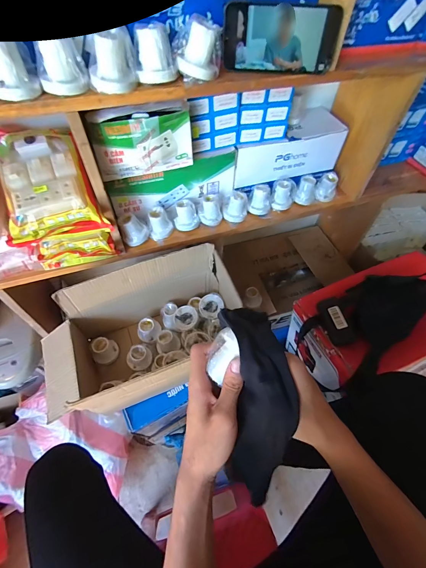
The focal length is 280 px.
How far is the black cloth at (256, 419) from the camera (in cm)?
31.4
